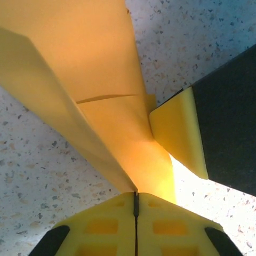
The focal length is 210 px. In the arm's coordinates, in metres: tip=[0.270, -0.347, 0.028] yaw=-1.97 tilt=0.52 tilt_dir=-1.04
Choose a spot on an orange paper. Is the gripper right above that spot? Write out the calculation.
Orange paper: pixel (96, 69)
Where the gripper would land: (127, 192)
Offset right in the picture ≈ -0.015 m
Offset up in the picture ≈ 0.061 m
Picture right, in the arm's axes = (cos(yaw), sin(yaw)) = (cos(-1.97), sin(-1.97)) = (-0.389, -0.921)
Picture up, in the arm's axes = (-sin(yaw), cos(yaw)) = (0.921, -0.389)
Move = offset right · picture right + offset up · picture up = -0.015 · (-0.389, -0.921) + 0.061 · (0.921, -0.389) = (0.062, -0.010) m
Goal = tip + move = (0.270, -0.347) + (0.062, -0.010) = (0.332, -0.357) m
Length of the move = √(0.062² + (-0.010)²) = 0.063 m
Lined up (within 0.02 m)? 0.063 ≥ 0.02, so no
